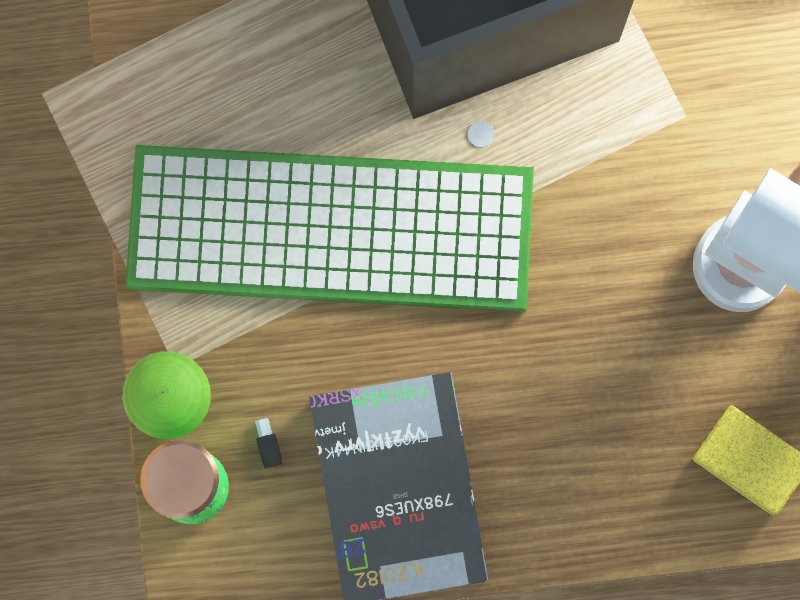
The 3D distance between the sponge at (750, 460) and the book at (398, 488) comes to 0.3 m.
Measured from the camera, point (413, 556) is 2.2 m away.
The sponge at (750, 460) has a depth from the camera of 2.2 m.
From the viewpoint of this photo, point (116, 413) is 2.9 m away.
